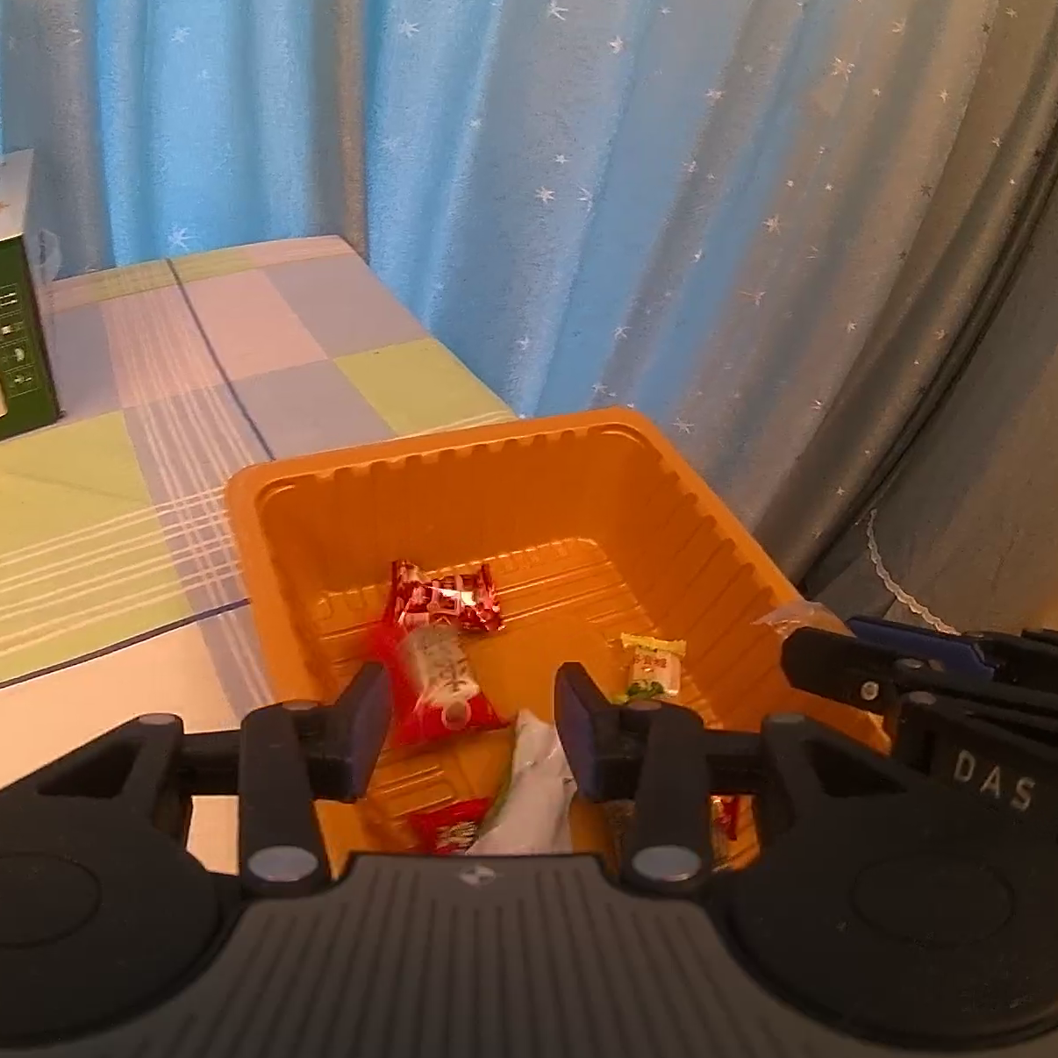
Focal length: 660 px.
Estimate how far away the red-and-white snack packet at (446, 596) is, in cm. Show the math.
Real span: about 5.0 cm
Edges: (389, 594), (497, 598)
Span in the image = sqrt((497 - 389)^2 + (598 - 594)^2) = 108 px
Depth = focal length * real span / span in the image = 660 * 5.0 / 108 = 30.6 cm
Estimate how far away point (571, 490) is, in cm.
34.2
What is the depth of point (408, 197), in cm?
66.7
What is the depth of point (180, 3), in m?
0.44
